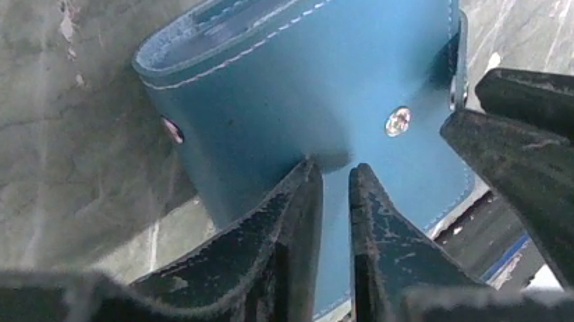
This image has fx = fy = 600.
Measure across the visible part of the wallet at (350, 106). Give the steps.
True size ≈ 7.8 cm
Edges: (201, 194), (465, 40)
Apparent size = √((465 - 201)² + (194 - 40)²) = 306 px
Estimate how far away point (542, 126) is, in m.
0.140
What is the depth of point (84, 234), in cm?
12.7
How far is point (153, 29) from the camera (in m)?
0.119
